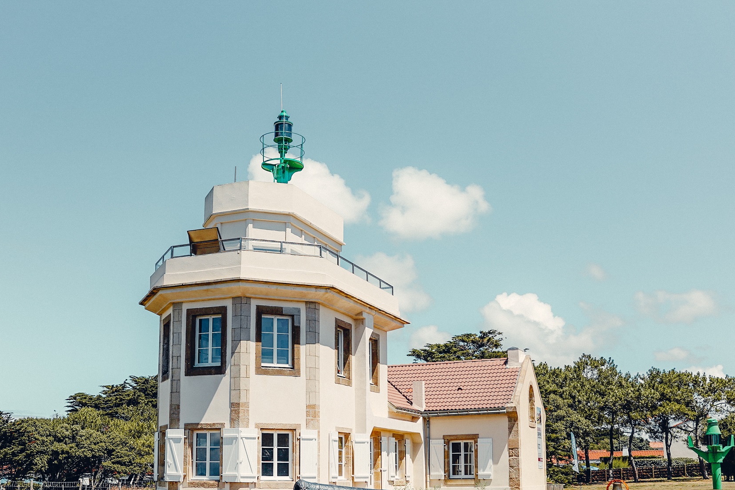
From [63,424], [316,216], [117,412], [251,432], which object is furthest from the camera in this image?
[117,412]

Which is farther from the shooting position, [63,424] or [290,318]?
[63,424]

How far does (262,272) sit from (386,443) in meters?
8.38

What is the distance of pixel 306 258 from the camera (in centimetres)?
2403

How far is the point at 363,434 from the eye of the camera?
25312mm

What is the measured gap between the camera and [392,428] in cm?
2748

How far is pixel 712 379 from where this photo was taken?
191 feet

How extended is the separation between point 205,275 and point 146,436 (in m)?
29.7

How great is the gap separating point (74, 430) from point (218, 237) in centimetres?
2438

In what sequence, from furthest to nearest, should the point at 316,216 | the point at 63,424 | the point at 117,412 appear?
the point at 117,412, the point at 63,424, the point at 316,216

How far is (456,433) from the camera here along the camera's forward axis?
30.3 meters

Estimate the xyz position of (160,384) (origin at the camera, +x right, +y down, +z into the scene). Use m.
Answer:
(-6.36, 4.29, 24.26)

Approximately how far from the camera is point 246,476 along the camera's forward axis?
71.4 ft

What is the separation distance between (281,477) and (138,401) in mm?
39561

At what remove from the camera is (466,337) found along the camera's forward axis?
61766mm

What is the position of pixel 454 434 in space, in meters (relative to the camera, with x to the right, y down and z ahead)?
(3.20, 7.09, 30.29)

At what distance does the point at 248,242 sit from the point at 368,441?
7254 millimetres

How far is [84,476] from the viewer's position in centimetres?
4360

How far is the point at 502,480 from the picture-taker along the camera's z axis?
29386mm

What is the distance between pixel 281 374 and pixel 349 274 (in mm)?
4376

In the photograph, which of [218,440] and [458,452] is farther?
[458,452]

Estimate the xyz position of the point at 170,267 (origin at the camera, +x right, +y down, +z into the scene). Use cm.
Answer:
(-584, 70, 2357)

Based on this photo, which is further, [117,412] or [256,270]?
[117,412]
